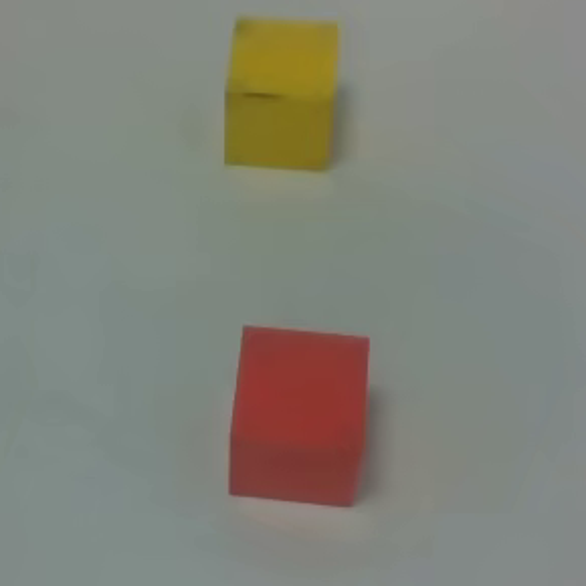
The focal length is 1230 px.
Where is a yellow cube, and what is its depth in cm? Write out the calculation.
Pixel: (281, 89)
Opposite edges: (277, 165), (285, 20)
Apparent size = √((285 - 277)² + (165 - 20)²) = 145 px
Real size ≈ 5.4 cm
Distance from the camera = focal length · real size / apparent size = 1230 · 5.4 / 145 = 45.8 cm
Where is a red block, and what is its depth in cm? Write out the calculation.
Pixel: (304, 380)
Opposite edges: (291, 499), (309, 332)
Apparent size = √((309 - 291)² + (499 - 332)²) = 168 px
Real size ≈ 5.3 cm
Distance from the camera = focal length · real size / apparent size = 1230 · 5.3 / 168 = 38.8 cm
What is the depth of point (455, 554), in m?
0.384
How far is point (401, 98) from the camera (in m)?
0.506
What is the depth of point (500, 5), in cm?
53.9
